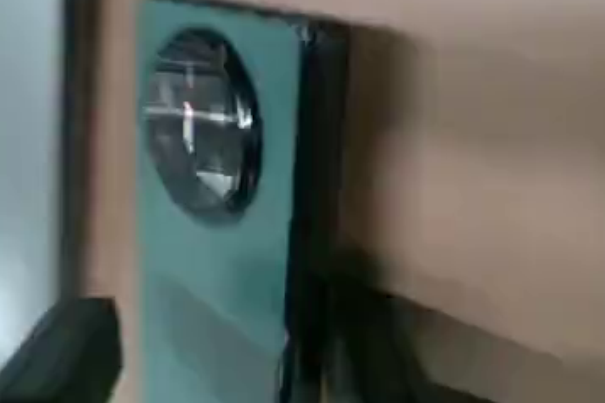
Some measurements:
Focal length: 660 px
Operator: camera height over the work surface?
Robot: 13.8 cm.
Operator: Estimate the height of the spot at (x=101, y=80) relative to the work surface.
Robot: 0.0 cm.
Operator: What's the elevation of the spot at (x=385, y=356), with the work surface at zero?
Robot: 3.8 cm.
